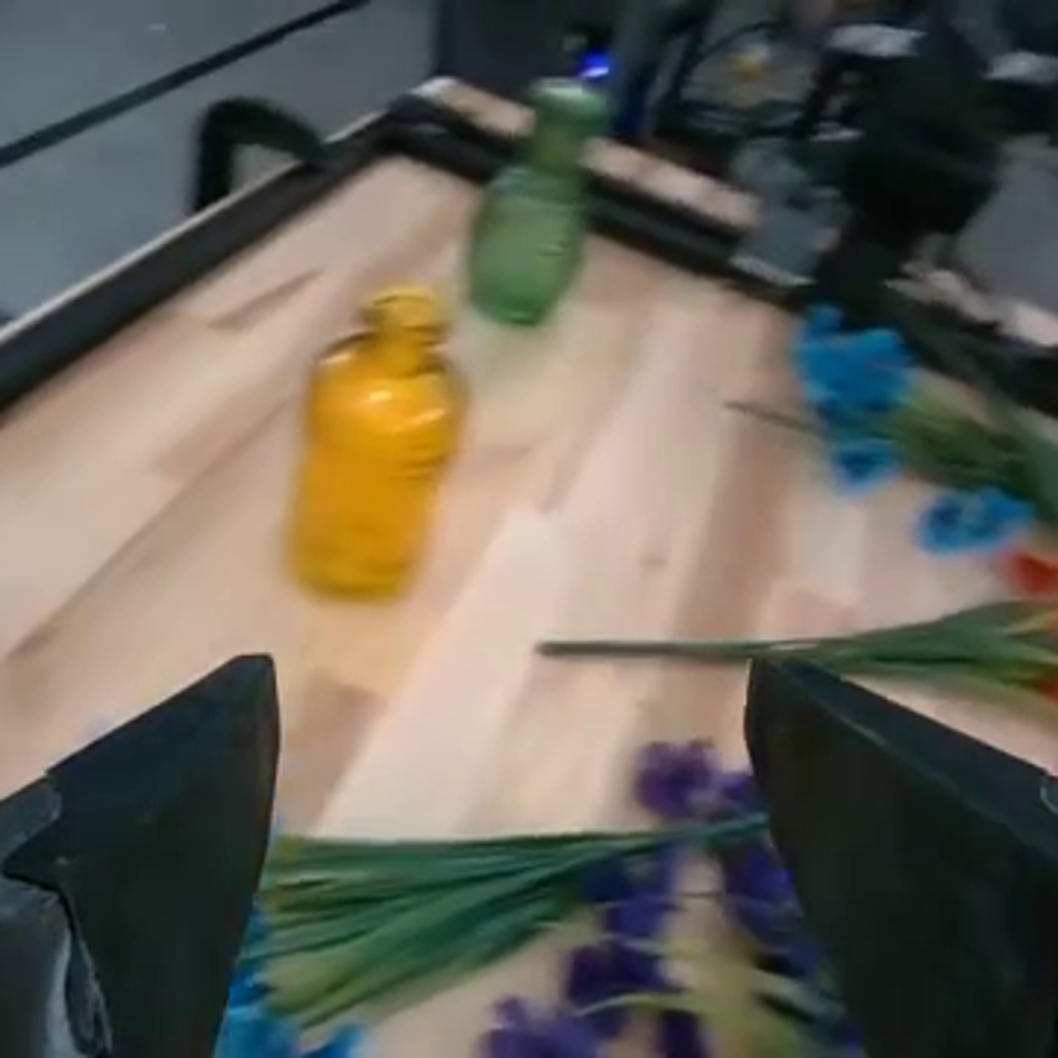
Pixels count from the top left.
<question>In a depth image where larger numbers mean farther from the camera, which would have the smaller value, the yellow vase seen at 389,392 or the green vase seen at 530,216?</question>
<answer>the yellow vase</answer>
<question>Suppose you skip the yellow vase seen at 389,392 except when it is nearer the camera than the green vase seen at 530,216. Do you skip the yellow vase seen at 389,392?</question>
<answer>no</answer>
